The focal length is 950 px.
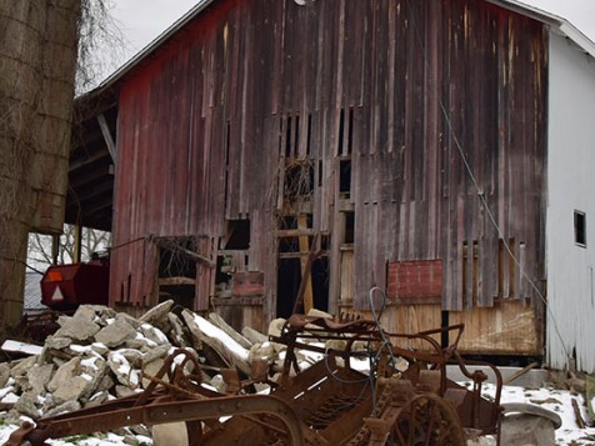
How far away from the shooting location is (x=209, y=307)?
16.5 m

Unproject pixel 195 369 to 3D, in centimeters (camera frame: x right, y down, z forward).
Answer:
(-61, 87, 560)

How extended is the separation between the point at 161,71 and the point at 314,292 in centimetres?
511

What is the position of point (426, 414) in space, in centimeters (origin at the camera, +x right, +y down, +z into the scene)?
(78, 116, 574)

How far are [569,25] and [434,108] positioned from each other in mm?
2309

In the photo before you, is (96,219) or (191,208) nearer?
(191,208)

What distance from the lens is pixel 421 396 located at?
18.1ft

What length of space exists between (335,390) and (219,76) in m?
11.9

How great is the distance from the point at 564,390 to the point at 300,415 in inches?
343

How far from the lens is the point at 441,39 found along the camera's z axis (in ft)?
49.5

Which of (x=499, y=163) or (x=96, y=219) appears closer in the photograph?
(x=499, y=163)

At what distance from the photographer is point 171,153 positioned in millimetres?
17604

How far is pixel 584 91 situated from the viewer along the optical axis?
15.5 meters

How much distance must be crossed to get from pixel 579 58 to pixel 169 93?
289 inches

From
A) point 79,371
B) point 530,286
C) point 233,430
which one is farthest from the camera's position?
point 530,286

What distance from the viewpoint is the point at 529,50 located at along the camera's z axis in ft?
47.1

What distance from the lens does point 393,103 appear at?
50.3ft

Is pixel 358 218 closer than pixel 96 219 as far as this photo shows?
Yes

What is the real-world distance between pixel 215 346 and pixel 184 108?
6.22 metres

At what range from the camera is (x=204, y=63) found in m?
17.4

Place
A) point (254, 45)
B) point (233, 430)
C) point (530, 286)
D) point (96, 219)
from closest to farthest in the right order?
point (233, 430)
point (530, 286)
point (254, 45)
point (96, 219)

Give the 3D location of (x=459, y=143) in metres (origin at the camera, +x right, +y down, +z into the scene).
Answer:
(2.48, -1.23, 14.68)

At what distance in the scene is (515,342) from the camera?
13.8 m
